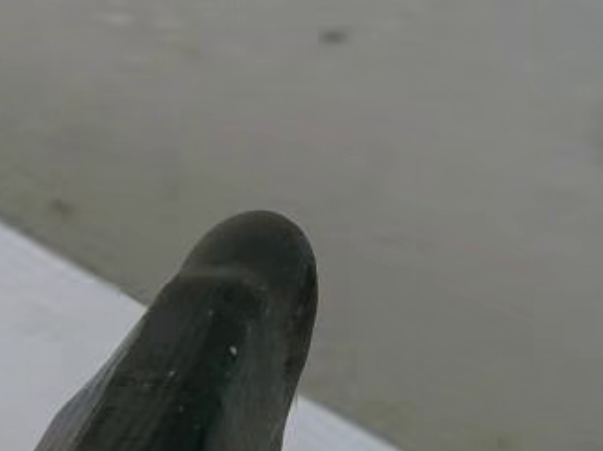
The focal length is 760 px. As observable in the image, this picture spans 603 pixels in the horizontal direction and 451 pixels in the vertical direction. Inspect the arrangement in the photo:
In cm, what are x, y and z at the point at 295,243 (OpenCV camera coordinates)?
(-0.1, 0.2, 9.8)

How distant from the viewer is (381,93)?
0.37 m

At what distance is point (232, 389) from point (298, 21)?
0.33m

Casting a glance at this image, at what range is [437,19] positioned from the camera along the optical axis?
1.111ft

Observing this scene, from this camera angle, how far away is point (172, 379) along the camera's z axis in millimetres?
66

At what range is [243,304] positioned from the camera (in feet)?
0.25

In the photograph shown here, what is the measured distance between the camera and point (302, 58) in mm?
383

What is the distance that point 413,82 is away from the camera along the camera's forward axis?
0.35 m

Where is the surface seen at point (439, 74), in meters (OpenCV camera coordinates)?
(0.065, -0.071, 0.347)

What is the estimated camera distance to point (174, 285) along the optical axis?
0.08m

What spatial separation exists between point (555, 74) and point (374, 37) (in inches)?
3.55

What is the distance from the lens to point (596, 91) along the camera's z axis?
31.1cm

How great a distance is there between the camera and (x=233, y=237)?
95mm

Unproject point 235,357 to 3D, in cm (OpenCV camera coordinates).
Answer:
(-0.6, 1.2, 6.9)
